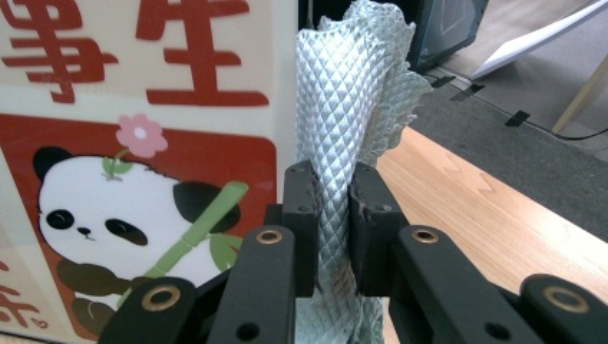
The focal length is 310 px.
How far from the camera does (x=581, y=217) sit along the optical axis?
3.323 feet

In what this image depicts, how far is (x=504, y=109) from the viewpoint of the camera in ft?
4.543

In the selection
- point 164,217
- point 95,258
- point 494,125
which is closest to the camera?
point 164,217

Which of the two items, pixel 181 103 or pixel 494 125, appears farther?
pixel 494 125

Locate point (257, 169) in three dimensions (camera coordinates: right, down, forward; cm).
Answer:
(-1.8, -0.1, 12.2)

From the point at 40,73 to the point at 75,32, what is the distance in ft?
0.083

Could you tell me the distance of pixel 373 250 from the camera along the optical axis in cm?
7.7

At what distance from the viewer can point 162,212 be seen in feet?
0.465

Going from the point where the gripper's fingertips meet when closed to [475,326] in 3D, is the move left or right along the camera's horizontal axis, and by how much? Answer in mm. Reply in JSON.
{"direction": "right", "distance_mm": 18}

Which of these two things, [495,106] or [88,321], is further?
[495,106]

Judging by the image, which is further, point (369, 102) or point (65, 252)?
point (65, 252)

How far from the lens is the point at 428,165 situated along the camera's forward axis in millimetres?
330

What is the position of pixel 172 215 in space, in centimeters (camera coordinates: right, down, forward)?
(-5.9, 2.0, 14.2)

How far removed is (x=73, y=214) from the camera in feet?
0.497

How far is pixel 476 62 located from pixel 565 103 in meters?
0.456

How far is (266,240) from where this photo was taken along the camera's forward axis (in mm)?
71

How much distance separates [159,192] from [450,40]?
1791 mm

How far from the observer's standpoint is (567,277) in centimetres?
24.4

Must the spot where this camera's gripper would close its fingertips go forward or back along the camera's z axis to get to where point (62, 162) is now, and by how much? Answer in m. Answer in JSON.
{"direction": "forward", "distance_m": 0.023}

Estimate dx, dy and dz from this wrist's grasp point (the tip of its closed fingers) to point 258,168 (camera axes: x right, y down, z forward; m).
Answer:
(-0.026, -0.008, 0.009)

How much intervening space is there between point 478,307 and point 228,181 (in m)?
0.098

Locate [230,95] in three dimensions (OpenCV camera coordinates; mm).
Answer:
(-25, -27, 108)

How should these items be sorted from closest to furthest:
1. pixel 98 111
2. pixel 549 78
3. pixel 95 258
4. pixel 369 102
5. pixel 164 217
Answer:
pixel 369 102 < pixel 98 111 < pixel 164 217 < pixel 95 258 < pixel 549 78

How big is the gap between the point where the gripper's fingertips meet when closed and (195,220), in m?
0.066

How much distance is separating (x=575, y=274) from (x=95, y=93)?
340mm

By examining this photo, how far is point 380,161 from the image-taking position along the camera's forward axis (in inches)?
13.27

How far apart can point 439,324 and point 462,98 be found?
5.294 feet
